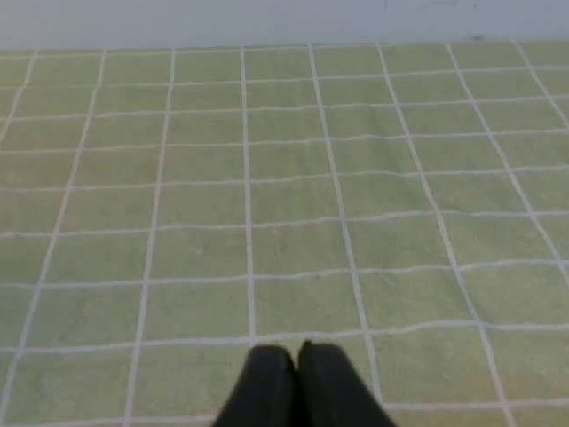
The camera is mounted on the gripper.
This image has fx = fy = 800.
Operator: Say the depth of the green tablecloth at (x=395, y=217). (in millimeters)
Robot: 409 millimeters.
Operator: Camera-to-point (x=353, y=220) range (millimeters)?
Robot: 407 millimeters.
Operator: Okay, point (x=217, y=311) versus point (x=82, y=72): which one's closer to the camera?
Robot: Point (x=217, y=311).
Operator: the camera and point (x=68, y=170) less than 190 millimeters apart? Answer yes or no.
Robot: No.
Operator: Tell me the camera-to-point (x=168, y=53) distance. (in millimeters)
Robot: 565 millimeters.
